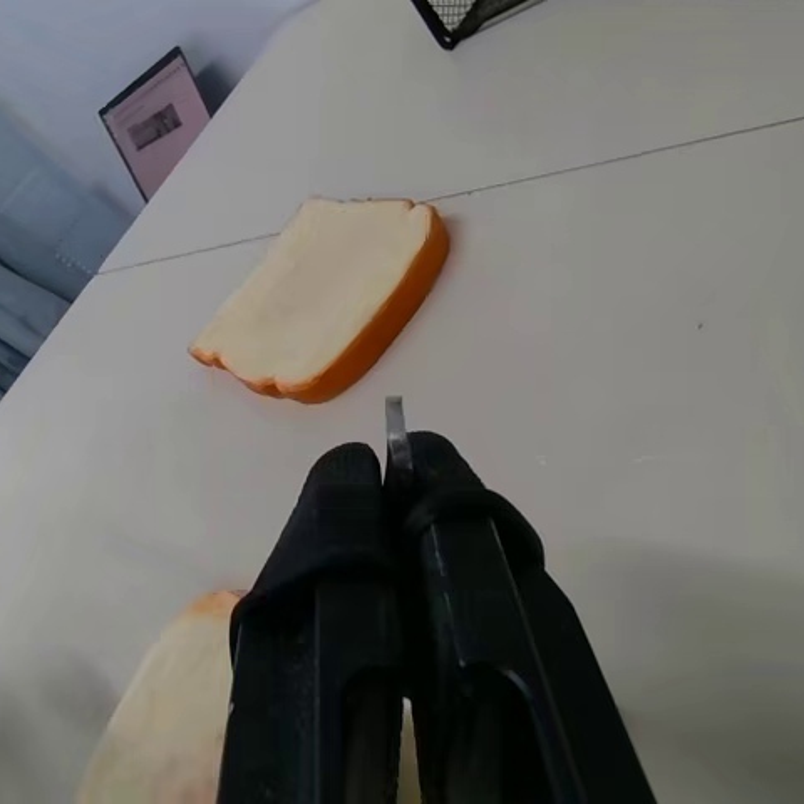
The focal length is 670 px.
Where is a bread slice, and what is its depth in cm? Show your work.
Position in the image: (350, 268)
Edges: (254, 390), (404, 201)
Size in the image = √((404 − 254)² + (390 − 201)²) = 241 px
Actual size ≈ 10.4 cm
Distance from the camera = focal length × actual size ÷ size in the image = 670 × 10.4 ÷ 241 = 28.9 cm
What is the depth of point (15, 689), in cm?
29.4
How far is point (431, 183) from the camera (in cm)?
30.7
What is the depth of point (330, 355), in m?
0.254
